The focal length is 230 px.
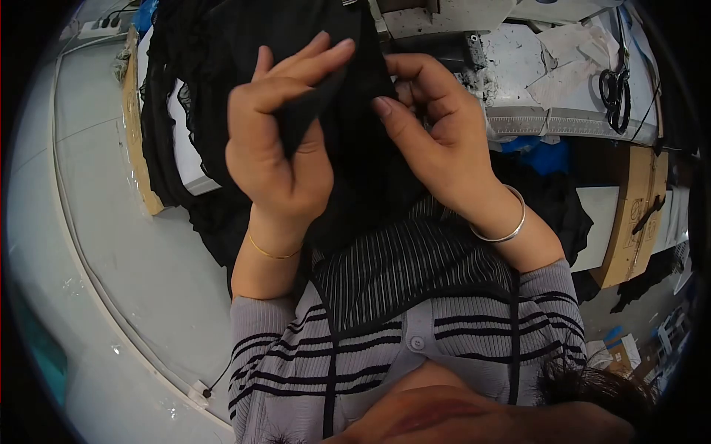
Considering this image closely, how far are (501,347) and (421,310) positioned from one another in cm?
8.3

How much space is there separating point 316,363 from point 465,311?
0.461ft

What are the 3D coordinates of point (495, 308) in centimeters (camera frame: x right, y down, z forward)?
(12.8, 8.2, 17.3)

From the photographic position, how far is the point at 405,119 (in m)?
0.145

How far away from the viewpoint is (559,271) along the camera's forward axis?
0.193 m

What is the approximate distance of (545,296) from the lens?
0.175 meters

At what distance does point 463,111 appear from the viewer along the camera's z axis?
0.400ft

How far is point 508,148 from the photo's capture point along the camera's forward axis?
2.266ft

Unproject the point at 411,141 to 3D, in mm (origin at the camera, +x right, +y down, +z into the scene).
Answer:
(37, -54, 147)

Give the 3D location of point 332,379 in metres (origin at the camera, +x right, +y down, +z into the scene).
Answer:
(-0.021, 0.133, 0.155)

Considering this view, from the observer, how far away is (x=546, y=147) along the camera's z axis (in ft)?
2.090

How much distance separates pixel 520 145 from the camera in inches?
26.44

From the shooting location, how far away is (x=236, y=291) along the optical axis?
0.273 metres

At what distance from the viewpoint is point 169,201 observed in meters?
0.425

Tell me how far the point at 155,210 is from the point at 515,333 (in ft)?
2.604
